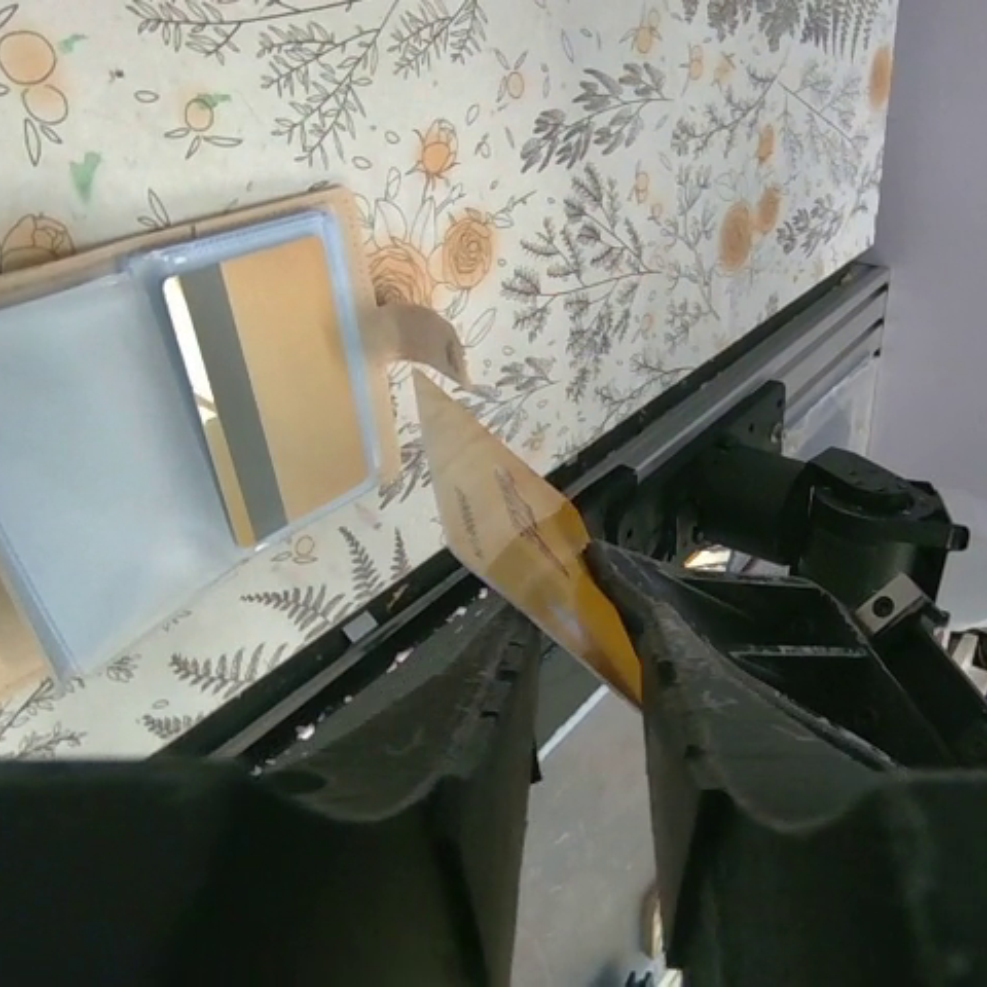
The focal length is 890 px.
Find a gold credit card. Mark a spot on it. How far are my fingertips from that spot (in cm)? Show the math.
Where the fingertips would meet: pixel (585, 614), depth ≈ 14.9 cm
Gold credit card: pixel (270, 364), depth ≈ 26.4 cm
Forward = object depth - fingertip depth = 26.4 - 14.9 = 11.5 cm
Right of the fingertips ≈ -9.6 cm
Down from the fingertips ≈ -6.0 cm
Straight-line distance = sqrt(forward^2 + right^2 + down^2) = sqrt(11.5^2 + (-9.6)^2 + (-6.0)^2) = 16.1 cm
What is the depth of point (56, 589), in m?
0.210
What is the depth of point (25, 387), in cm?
19.9
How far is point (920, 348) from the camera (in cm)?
75.0
